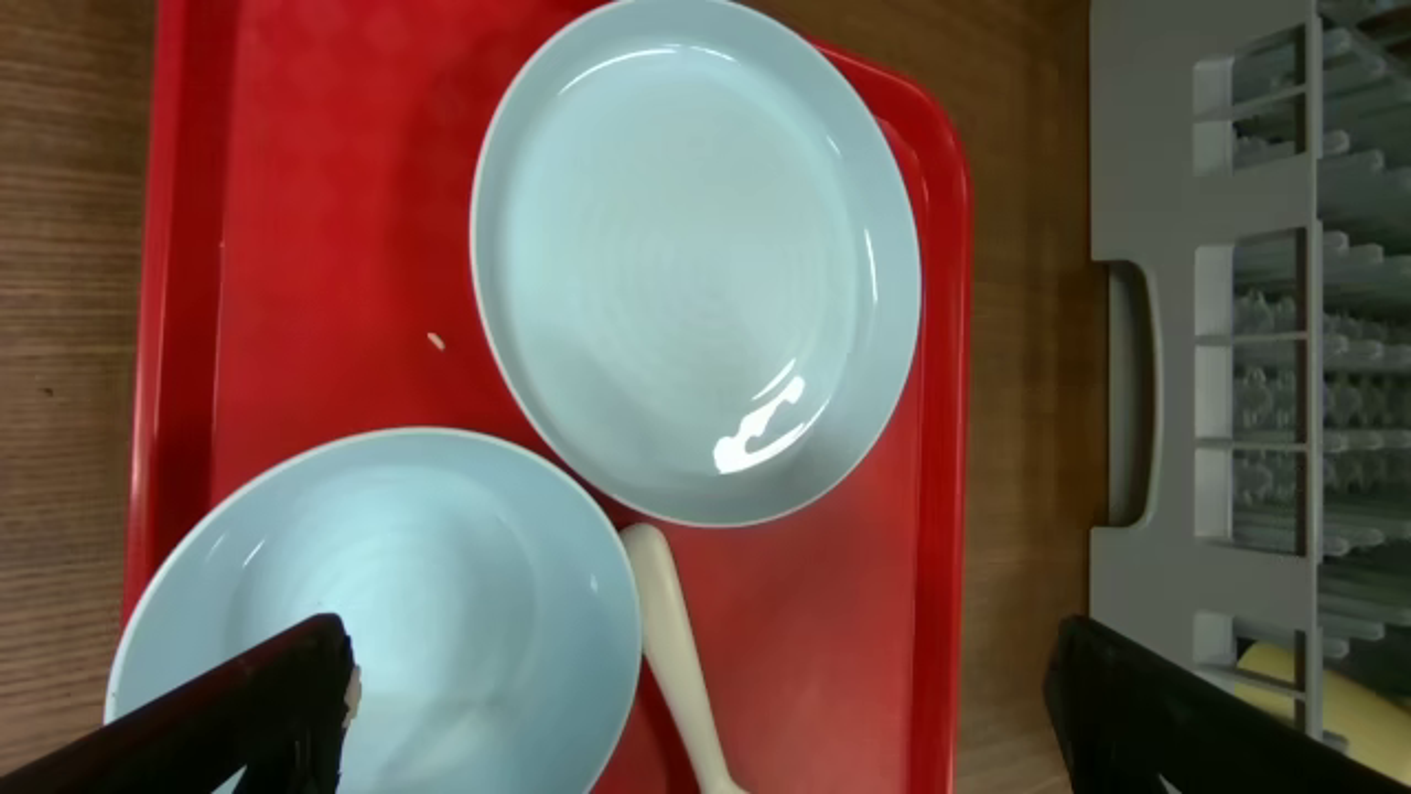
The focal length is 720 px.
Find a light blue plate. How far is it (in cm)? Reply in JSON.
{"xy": [419, 530], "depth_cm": 21.6}
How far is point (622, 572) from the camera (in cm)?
20.1
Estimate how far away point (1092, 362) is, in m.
0.412
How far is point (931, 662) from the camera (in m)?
0.326
